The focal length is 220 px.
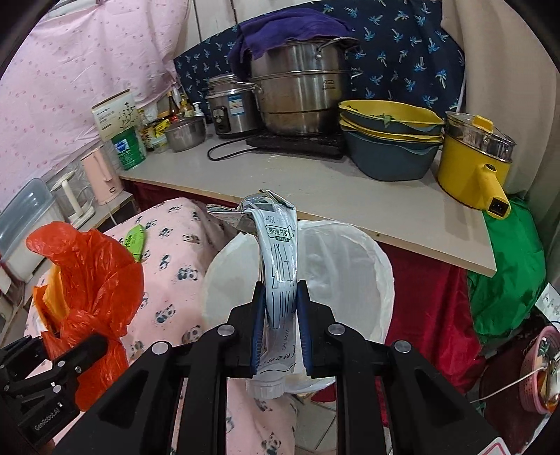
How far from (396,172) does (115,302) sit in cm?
47.1

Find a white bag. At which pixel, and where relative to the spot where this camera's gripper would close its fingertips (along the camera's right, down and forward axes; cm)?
[361, 280], offset (12.4, 3.5, 19.1)

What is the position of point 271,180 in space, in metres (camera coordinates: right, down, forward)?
(-0.022, -0.119, 0.457)

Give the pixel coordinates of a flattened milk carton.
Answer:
(277, 259)

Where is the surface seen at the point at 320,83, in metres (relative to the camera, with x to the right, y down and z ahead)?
(0.092, -0.359, 0.415)

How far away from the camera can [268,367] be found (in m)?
0.113

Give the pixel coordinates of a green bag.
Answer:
[508,273]

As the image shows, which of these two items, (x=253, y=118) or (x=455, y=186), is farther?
(x=253, y=118)

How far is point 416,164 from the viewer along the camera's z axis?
1.153 feet

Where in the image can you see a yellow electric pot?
(473, 168)

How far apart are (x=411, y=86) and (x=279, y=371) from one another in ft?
2.511

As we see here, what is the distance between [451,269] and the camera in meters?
0.362

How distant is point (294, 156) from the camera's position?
54.0cm

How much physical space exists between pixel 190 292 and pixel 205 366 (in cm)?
26.1

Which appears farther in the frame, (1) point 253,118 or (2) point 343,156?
(1) point 253,118

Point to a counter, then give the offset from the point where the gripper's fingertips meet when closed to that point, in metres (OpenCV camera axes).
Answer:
[315,189], offset (0.064, -0.124, 0.276)

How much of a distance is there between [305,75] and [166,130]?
63.2cm

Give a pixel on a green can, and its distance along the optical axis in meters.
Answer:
(128,145), 0.740 meters

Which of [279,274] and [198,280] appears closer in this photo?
[279,274]

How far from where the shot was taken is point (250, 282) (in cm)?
38.4

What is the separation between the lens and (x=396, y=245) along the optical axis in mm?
288

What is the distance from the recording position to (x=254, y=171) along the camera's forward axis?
501mm

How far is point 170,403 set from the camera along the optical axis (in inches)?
1.83
